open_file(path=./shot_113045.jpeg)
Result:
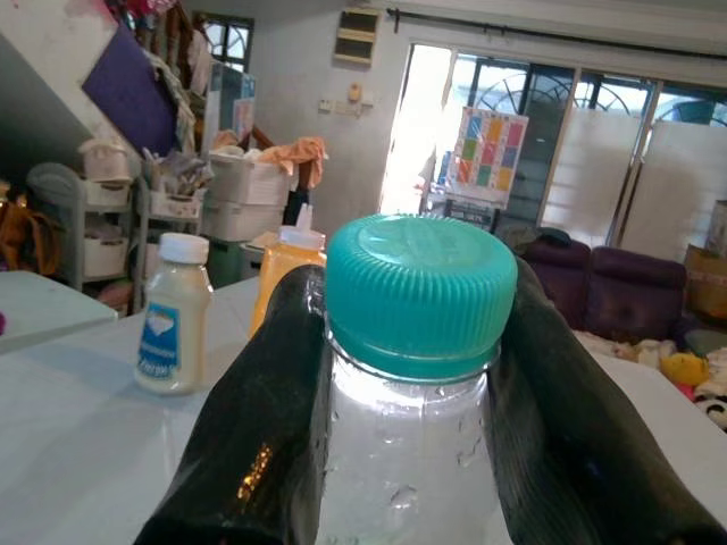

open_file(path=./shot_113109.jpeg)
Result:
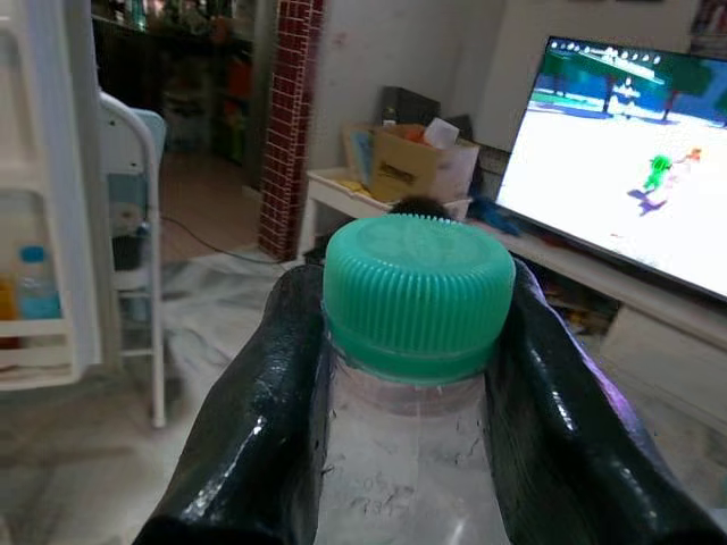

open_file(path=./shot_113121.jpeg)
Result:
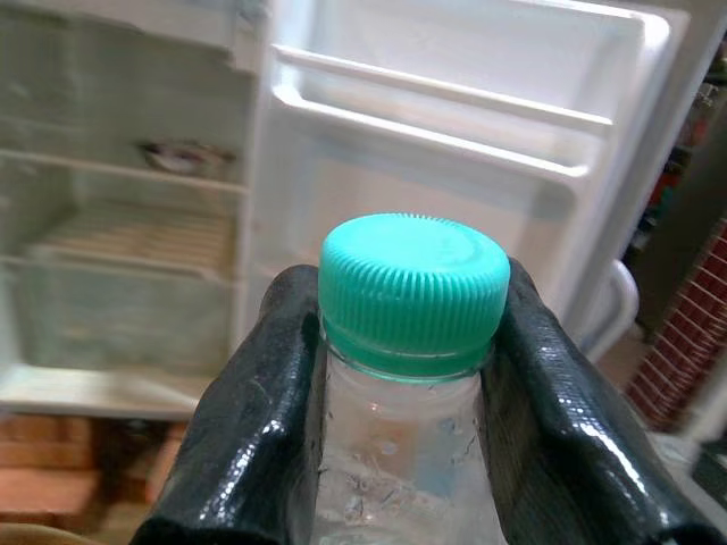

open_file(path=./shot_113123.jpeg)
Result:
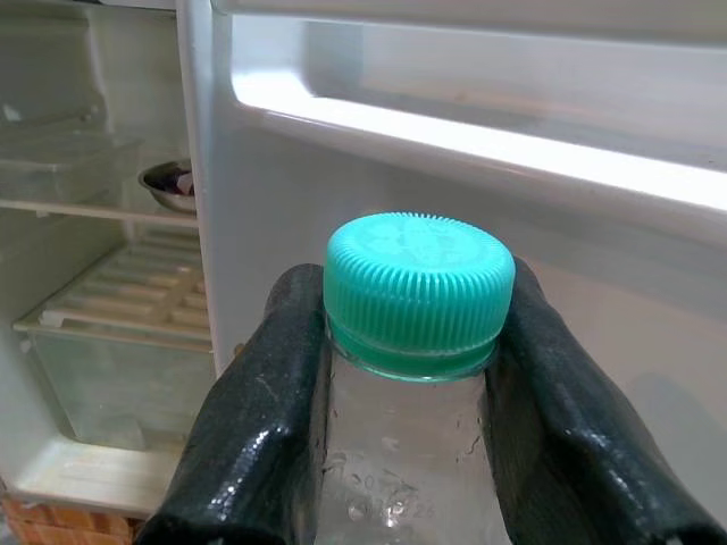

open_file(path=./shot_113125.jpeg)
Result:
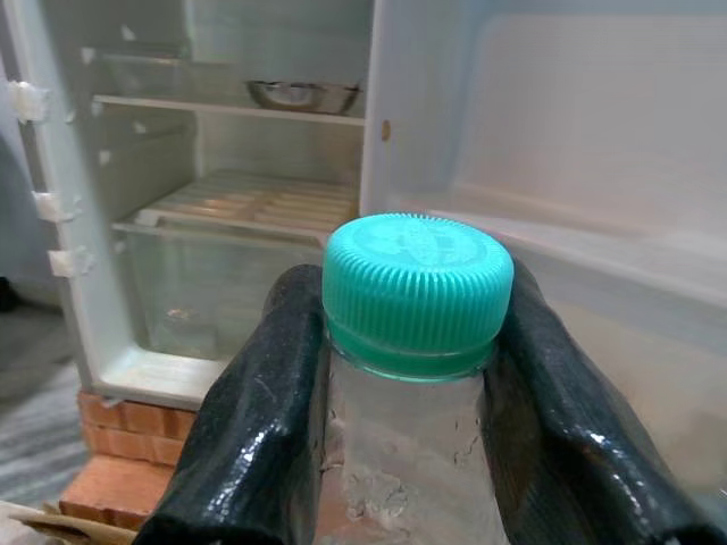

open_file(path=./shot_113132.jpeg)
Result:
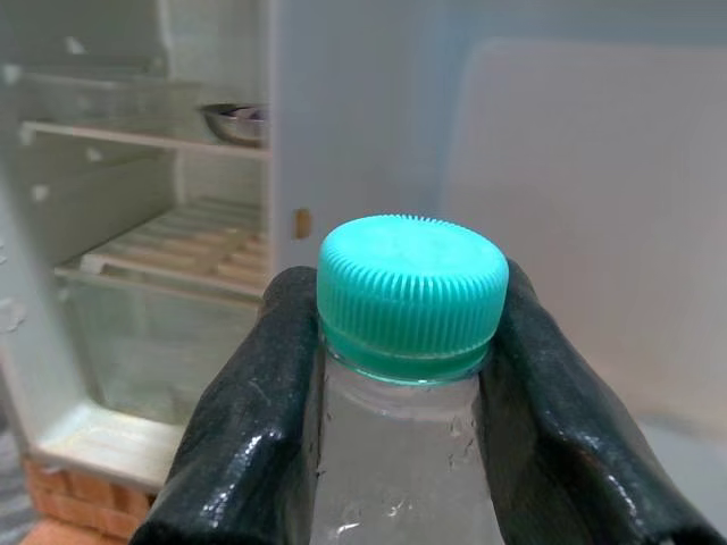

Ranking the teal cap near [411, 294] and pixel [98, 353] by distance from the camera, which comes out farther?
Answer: Pixel [98, 353]
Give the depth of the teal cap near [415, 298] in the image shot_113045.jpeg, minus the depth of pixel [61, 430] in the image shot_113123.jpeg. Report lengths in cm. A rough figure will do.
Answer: -64 cm
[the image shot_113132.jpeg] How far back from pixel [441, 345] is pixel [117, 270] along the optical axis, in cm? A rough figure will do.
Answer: 49 cm
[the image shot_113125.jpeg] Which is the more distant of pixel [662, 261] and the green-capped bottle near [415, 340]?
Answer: Pixel [662, 261]
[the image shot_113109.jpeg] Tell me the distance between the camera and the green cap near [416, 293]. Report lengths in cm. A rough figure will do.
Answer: 6 cm
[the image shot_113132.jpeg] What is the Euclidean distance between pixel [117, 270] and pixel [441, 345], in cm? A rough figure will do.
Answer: 57 cm
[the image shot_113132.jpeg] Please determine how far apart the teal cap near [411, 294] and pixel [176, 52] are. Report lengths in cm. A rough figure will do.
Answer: 77 cm
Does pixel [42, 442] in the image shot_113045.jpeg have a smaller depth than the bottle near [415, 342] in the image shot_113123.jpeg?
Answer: No
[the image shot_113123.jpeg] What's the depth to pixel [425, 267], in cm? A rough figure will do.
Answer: 7 cm
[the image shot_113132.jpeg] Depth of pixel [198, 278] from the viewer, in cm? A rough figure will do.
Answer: 53 cm
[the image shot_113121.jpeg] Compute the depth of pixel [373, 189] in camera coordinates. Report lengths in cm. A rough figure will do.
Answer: 53 cm
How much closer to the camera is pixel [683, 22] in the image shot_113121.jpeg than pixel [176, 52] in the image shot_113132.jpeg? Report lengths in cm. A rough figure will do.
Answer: 32 cm
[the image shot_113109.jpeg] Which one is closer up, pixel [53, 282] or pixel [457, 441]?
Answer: Pixel [457, 441]
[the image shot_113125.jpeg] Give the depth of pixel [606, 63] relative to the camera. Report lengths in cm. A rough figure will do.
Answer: 29 cm
